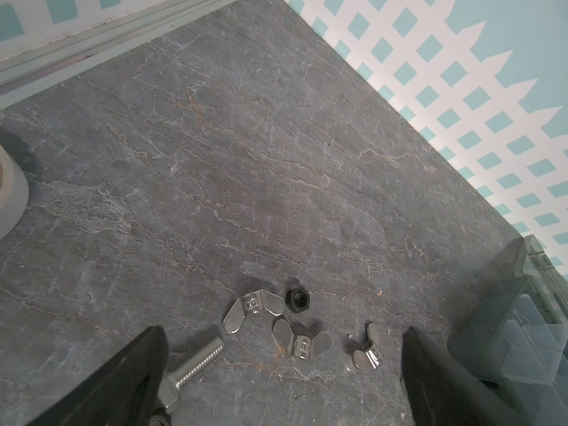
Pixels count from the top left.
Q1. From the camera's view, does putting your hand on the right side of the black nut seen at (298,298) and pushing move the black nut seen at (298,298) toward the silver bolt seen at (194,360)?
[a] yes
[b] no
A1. a

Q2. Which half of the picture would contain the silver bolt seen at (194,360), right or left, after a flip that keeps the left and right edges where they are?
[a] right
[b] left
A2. b

